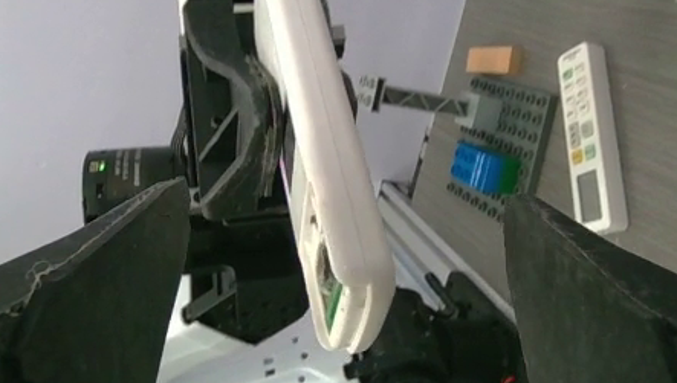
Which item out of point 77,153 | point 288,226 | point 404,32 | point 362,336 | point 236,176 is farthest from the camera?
point 404,32

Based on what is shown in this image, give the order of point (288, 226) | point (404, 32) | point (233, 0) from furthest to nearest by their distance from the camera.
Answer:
point (404, 32), point (288, 226), point (233, 0)

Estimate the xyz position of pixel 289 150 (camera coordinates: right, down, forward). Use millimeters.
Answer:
(-15, -13, 202)

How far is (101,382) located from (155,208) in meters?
0.035

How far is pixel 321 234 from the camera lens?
16.8 cm

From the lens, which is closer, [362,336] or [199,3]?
[362,336]

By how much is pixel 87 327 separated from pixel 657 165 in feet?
1.456

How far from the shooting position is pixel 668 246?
443mm

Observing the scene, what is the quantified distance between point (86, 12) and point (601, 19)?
50.3 cm

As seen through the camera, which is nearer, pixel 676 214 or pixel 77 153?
pixel 676 214

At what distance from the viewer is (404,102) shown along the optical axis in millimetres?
592

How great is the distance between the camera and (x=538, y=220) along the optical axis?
0.123 m

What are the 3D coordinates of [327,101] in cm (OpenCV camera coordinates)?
(-0.3, -2.5, 17.9)

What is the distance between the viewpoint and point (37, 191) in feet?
2.426

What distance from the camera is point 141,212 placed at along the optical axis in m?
0.122

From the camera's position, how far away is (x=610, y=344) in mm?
90

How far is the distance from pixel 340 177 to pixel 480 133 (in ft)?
1.632

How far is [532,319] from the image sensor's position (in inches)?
4.97

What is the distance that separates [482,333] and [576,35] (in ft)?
0.874

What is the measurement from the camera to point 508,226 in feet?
0.481

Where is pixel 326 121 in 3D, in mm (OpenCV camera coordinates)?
(-3, -19, 176)

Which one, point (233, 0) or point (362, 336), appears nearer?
point (362, 336)

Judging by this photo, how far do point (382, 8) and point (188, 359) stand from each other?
48.2cm
